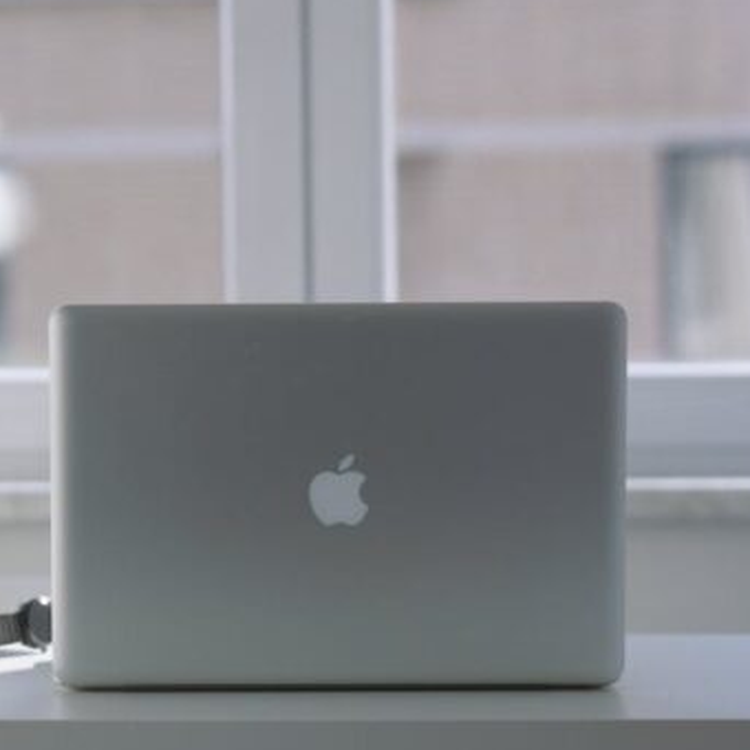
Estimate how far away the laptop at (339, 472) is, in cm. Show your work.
Opposite edges: (50, 493), (625, 493)
True span ≈ 36.4 cm
Span in pixels = 625 − 50 = 575 px
Focal length ≈ 4020 px
Distance = focal length × true span / span in pixels = 4020 × 36.4 / 575 = 254.5 cm
